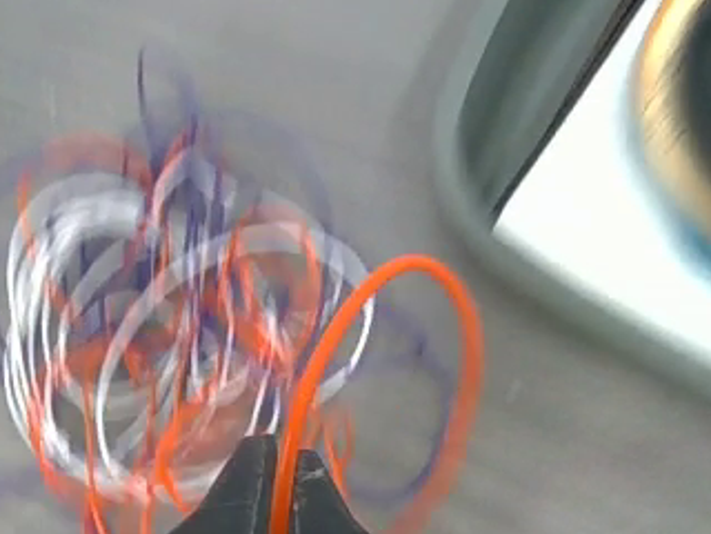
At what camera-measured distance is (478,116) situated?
1.103 feet

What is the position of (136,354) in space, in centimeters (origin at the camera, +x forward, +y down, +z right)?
(34.7, 3.6, -8.9)

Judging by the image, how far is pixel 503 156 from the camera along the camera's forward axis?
0.35 m

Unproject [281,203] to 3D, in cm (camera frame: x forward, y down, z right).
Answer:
(37.3, -2.6, -3.2)

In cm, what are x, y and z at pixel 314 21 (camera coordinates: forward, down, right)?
(40.9, -11.0, -1.9)

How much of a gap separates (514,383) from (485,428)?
21 millimetres

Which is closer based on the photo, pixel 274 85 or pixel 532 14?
pixel 532 14

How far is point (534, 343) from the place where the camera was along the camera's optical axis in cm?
34.6

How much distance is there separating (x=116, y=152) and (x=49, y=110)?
4.0 centimetres

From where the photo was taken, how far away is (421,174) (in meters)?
0.38

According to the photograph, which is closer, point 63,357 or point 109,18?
point 63,357

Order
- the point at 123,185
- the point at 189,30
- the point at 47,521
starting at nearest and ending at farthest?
the point at 47,521, the point at 123,185, the point at 189,30

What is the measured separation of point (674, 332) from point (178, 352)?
0.611ft

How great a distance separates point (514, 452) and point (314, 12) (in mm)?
218

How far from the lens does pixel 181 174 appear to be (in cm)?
37.9

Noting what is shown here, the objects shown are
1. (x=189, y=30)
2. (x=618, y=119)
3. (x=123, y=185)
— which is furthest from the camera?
(x=189, y=30)

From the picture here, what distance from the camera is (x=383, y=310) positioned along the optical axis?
0.35 meters

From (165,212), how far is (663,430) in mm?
219

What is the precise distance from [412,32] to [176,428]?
0.20 meters

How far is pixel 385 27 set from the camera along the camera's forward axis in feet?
1.33

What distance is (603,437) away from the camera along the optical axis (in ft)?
1.09

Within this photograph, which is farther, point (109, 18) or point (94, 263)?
point (109, 18)

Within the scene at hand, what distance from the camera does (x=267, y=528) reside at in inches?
3.99
